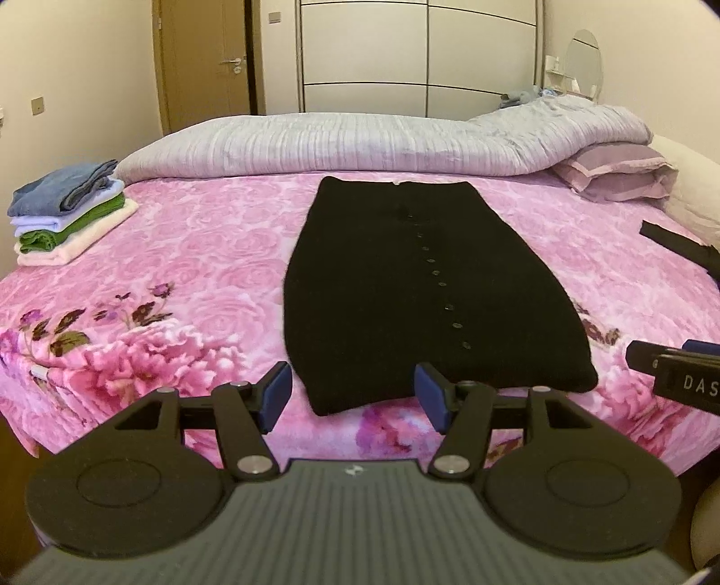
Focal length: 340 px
Q1. Report the depth value at the spot at pixel (65,285).
(1) 495 millimetres (2) 823 millimetres
A1. (1) 495 millimetres

Q2. So how far away from us is the spot at pixel (590,110) in this picture?
(1) 4014 millimetres (2) 384 millimetres (3) 840 millimetres (4) 1836 millimetres
A2. (3) 840 millimetres

Q3. Work out how far the spot at pixel (587,457) is from the camera's viewpoint.
(1) 173 millimetres (2) 118 millimetres (3) 80 millimetres (4) 55 millimetres
A3. (4) 55 millimetres

Q4. Checking: how far is the spot at pixel (78,304) from my camera right now?
(1) 433 millimetres (2) 222 millimetres
A4. (1) 433 millimetres

Q5. Estimate the distance from the camera to the spot at pixel (161,353).
(1) 543 millimetres (2) 351 millimetres (3) 839 millimetres
A5. (2) 351 millimetres

Q6. Tell me how far into the scene the spot at pixel (453,452) sits, measured from the camera.
(1) 66 millimetres (2) 14 millimetres (3) 30 millimetres (4) 6 millimetres
A6. (1) 66 millimetres

Q7. Guess how far the spot at pixel (508,474) is from the lens.
(1) 56 millimetres (2) 38 millimetres (3) 27 millimetres (4) 81 millimetres
A7. (1) 56 millimetres

Q8. Distance, the spot at pixel (161,353) to the spot at pixel (590,110)?
(1) 1383 millimetres (2) 787 millimetres
A8. (1) 1383 millimetres

